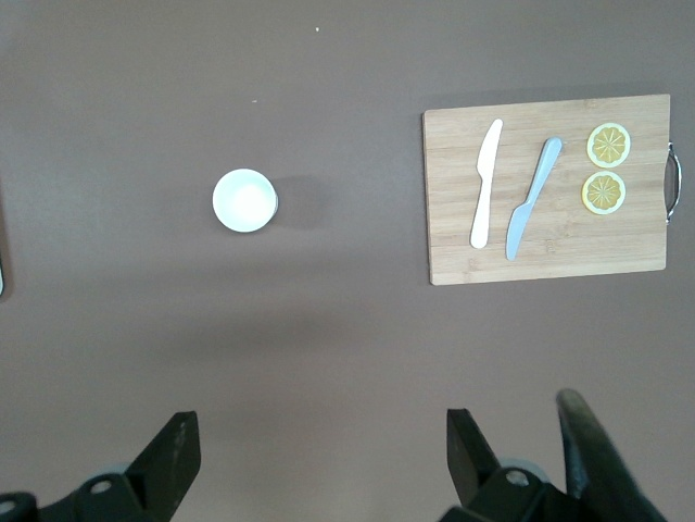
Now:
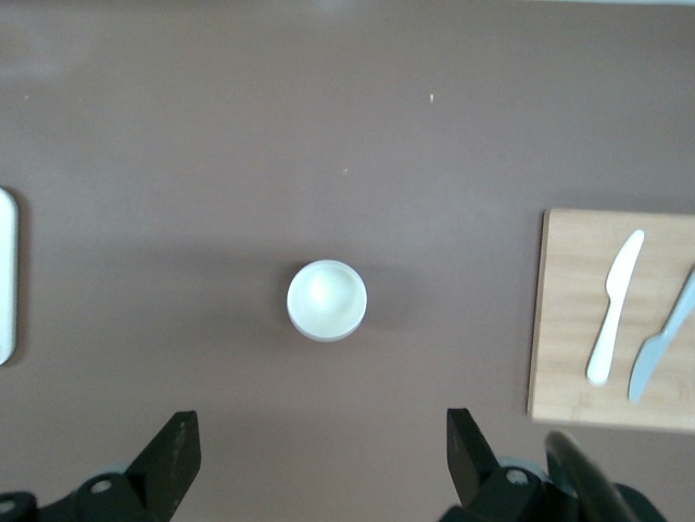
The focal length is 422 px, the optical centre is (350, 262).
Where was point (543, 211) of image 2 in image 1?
[421, 114]
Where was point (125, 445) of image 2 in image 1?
[108, 353]
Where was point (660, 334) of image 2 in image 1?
[525, 203]
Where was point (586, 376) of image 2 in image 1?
[471, 245]
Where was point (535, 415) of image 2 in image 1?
[435, 283]
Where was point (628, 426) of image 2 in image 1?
[511, 283]
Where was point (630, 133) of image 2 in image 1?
[484, 40]
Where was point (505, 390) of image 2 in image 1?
[410, 267]
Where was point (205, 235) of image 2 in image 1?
[148, 170]
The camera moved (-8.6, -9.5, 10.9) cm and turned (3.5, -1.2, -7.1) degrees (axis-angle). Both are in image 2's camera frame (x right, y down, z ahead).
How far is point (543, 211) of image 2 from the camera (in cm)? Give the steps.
Match in image 1: (421, 114)
Lens distortion: small
Corrected for the turn = (421, 114) rotated by (-3.5, 1.2, 7.1) degrees = (445, 152)
Shift in x = 445 - 543 = -98 px
Pixels from centre = 445 - 350 = 95 px
Depth = (focal length * move right - pixels from centre * move ahead) / shift = (422 * (-8.6) - 95 * 10.9) / (-98) = (-3629.2 - 1035.5) / (-98) = -4664.7 / (-98) = 47.6 cm
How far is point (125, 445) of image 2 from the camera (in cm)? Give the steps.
Match in image 1: (108, 353)
Lens distortion: small
Corrected for the turn = (108, 353) rotated by (-3.5, 1.2, 7.1) degrees = (106, 349)
Shift in y = 349 - 445 = -96 px
Pixels from centre = 349 - 262 = 87 px
Depth = (focal length * move down - pixels from centre * move ahead) / shift = (422 * (-9.5) - 87 * 10.9) / (-96) = (-4009 - 948.3) / (-96) = -4957.3 / (-96) = 51.6 cm
